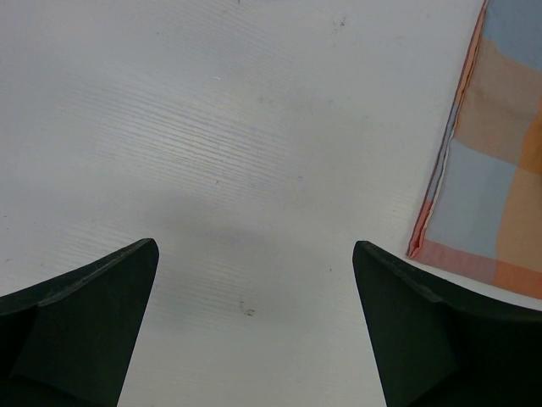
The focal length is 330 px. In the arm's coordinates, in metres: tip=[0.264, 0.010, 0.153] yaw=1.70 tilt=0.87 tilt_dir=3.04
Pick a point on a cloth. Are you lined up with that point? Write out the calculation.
Cloth: at (478, 226)
Where the gripper would land if lowered vertically: (218, 221)
Offset right in the image ≈ 0.273 m
Offset up in the image ≈ -0.008 m
Image right, in the arm's axes = (cos(yaw), sin(yaw)) = (cos(1.70), sin(1.70)) = (-0.129, 0.992)
Image up, in the arm's axes = (-sin(yaw), cos(yaw)) = (-0.992, -0.129)
Move = offset right × image right + offset up × image up = 0.273 × (-0.129, 0.992) + (-0.008) × (-0.992, -0.129) = (-0.027, 0.272) m
Goal = tip + move = (0.264, 0.010) + (-0.027, 0.272) = (0.237, 0.282) m
Distance to move = √((-0.027)² + 0.272²) = 0.273 m
Lined up (within 0.02 m)? 0.273 ≥ 0.02, so no
